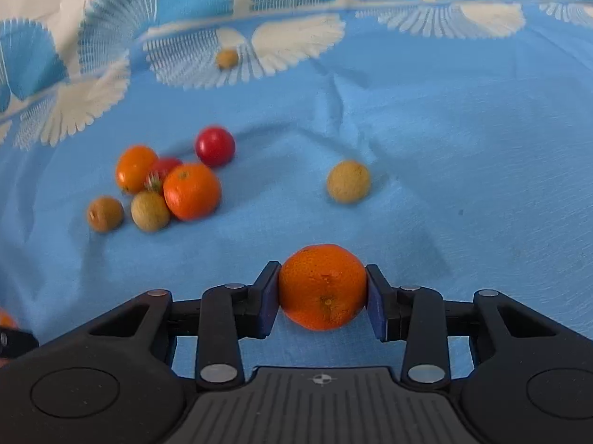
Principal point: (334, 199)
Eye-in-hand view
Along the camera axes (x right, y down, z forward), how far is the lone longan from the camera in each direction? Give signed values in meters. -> (0.014, -0.004, 0.203)
